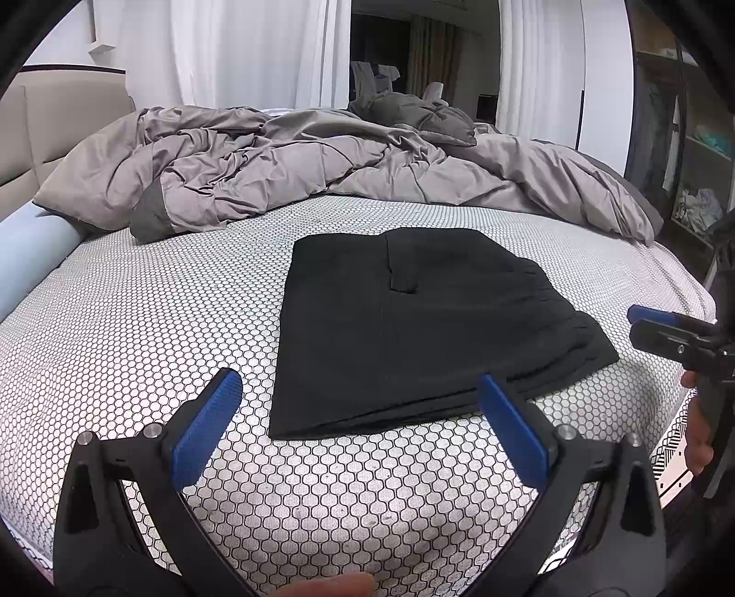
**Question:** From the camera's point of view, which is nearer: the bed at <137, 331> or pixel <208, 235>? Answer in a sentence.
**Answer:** Pretty sure it's the bed at <137, 331>.

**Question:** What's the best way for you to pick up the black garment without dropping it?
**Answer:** Pinch a thick fold or an edge of the fabric firmly between your fingers and lift slowly so it doesn't slip.

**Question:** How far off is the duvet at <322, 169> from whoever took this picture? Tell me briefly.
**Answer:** About 26.3 inches.

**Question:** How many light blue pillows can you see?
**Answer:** Just one

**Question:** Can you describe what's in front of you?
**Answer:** I'm looking at a bed with a padded headboard and a white sheet with a dark honeycomb pattern. A black, folded-looking garment lies in the middle, with a rumpled grey duvet behind it and a light blue pillow at the left. White curtains hang in the background, and there are shelves holding some items on the right.

